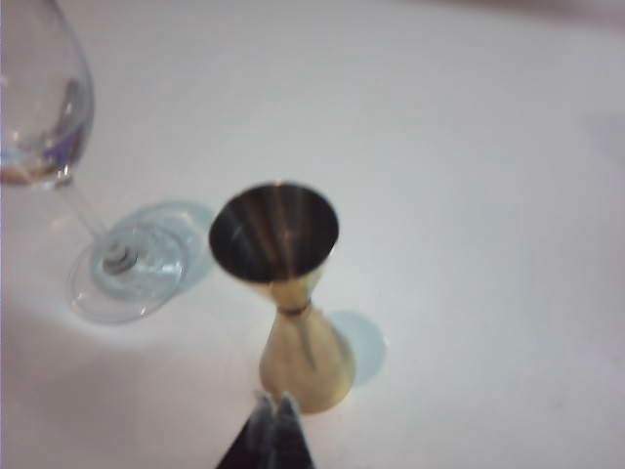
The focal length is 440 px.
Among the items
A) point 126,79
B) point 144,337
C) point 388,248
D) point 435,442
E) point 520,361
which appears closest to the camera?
point 435,442

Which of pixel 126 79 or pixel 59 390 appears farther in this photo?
pixel 126 79

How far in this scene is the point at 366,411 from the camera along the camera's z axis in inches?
8.83

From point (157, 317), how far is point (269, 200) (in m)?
0.151

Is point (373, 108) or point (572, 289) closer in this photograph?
point (572, 289)

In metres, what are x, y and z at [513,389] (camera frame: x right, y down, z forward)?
(0.099, 0.080, 0.227)

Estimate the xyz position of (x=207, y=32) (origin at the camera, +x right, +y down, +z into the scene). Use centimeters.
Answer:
(-11.7, -21.2, 47.2)

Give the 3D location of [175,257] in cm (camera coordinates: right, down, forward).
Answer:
(-9.2, 1.6, 28.7)

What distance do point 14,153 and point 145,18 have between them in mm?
400

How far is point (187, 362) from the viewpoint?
9.68 inches

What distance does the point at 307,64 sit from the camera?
0.424 m

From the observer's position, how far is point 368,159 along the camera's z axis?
0.338 metres

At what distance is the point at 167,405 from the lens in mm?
232

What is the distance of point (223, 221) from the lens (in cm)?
14.4

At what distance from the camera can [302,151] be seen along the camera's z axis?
1.140 ft

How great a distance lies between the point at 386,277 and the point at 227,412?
4.65 inches

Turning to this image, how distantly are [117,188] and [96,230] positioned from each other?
0.045m

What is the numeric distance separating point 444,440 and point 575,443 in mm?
61

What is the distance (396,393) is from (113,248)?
19.1cm

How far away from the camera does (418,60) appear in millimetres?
419

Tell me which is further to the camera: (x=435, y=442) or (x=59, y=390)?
(x=59, y=390)

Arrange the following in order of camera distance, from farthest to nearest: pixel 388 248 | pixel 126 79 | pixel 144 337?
pixel 126 79 → pixel 388 248 → pixel 144 337

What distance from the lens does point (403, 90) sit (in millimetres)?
390
